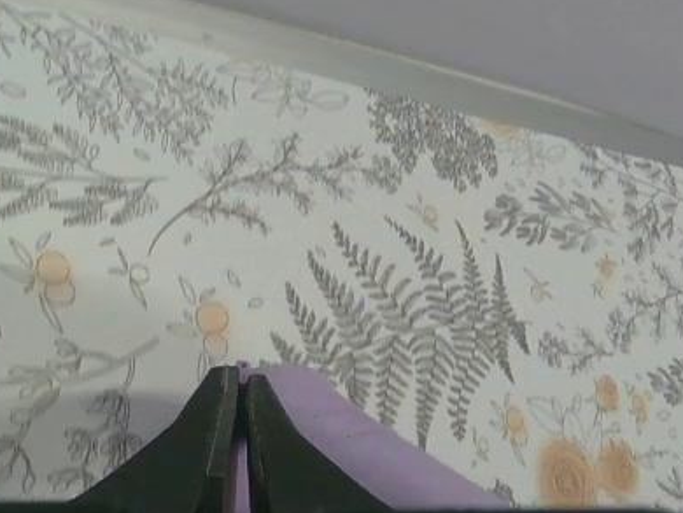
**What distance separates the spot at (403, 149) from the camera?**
The spot at (403, 149) lies at roughly 12.7 inches from the camera.

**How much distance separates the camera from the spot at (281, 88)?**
The picture puts the spot at (281, 88) at a depth of 11.3 inches.

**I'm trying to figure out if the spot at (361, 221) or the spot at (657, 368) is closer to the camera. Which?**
The spot at (361, 221) and the spot at (657, 368) differ in depth, and the closer of them is the spot at (361, 221).

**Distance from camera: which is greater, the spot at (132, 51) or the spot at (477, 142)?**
Looking at the spot at (132, 51) and the spot at (477, 142), the one further back is the spot at (477, 142).

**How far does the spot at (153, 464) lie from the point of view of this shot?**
Looking through the camera, the spot at (153, 464) is about 3.5 inches away.

